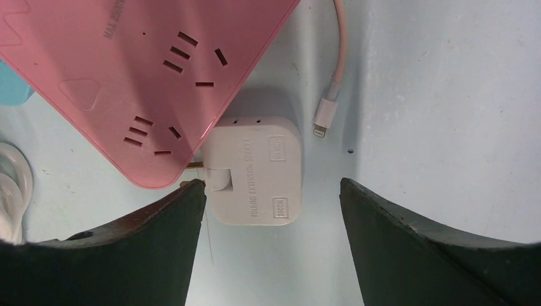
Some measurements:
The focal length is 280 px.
If the robot grabbed the pink power strip at (138, 65) when it meant to grab the white plug at (251, 149), did it err to the left or right? -> Left.
If a detector's box slid from the white plug at (251, 149) onto the pink power strip at (138, 65) by mistake, did it slide right or left? -> Left.
With a gradient filter shading the lower part of the frame, which of the white plug at (251, 149) or the pink power strip at (138, 65) receives heavier shading? -> The white plug.
